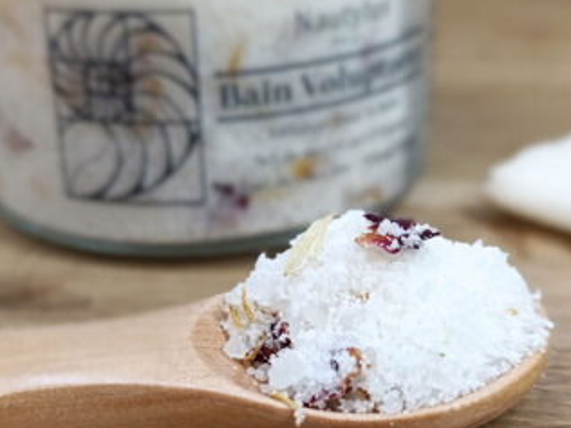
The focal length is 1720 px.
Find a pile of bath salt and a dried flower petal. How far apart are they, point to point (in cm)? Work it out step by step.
Pile of bath salt: pixel (382, 318), depth ≈ 21.6 cm
Dried flower petal: pixel (394, 233), depth ≈ 22.2 cm
Gap across the image ≈ 1.1 cm
Depth gap = 22.2 − 21.6 = 0.6 cm
Distance = √(gap across the image² + depth gap²) = √(1.1² + 0.6²) = 1.3 cm
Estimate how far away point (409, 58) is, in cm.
27.9
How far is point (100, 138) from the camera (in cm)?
26.8
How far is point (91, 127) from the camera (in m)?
0.27
